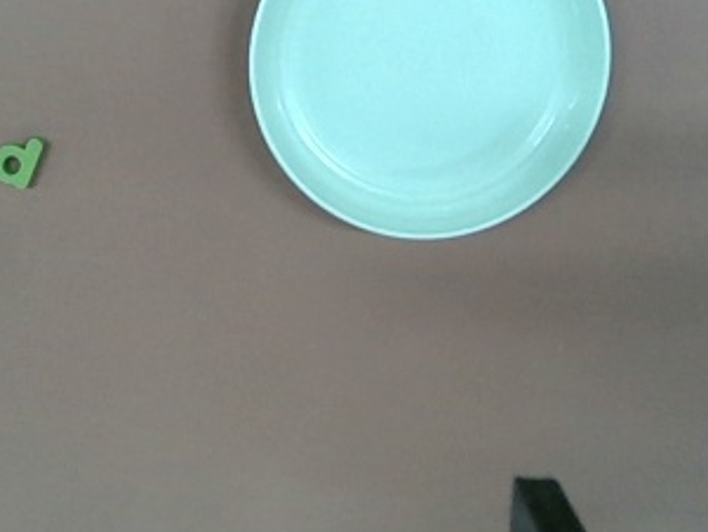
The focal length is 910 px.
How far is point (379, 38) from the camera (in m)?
0.52
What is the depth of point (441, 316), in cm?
56.7
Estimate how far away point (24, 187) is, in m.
0.54
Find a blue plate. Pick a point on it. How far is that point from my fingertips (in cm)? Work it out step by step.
Where the fingertips would meet: pixel (251, 497), depth ~ 16.4 cm
Blue plate: pixel (429, 55), depth ~ 51.9 cm
Ahead = object depth - fingertip depth = 51.9 - 16.4 = 35.5 cm
Right of the fingertips ~ 7.8 cm
Down from the fingertips ~ -12.3 cm
Straight-line distance = sqrt(ahead**2 + right**2 + down**2) = sqrt(35.5**2 + 7.8**2 + (-12.3)**2) = 38.4 cm
